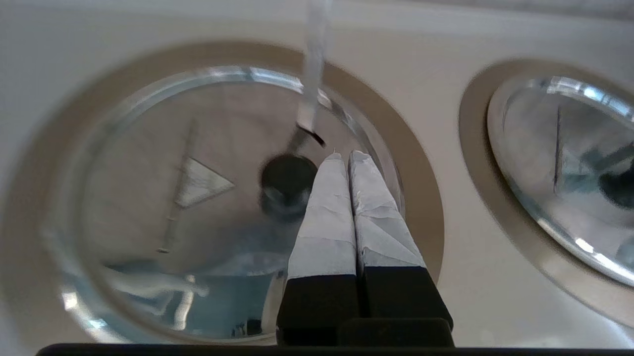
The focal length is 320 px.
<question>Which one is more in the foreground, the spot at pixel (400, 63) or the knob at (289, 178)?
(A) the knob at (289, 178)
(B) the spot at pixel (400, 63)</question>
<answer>(A)</answer>
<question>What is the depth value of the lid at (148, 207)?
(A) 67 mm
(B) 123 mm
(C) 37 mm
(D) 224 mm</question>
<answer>(D)</answer>
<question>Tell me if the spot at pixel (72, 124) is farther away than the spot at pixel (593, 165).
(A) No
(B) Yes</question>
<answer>(A)</answer>
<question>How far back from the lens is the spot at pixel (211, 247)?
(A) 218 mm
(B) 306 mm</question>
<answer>(A)</answer>
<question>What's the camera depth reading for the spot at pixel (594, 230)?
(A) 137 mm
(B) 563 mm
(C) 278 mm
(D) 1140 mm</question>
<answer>(C)</answer>
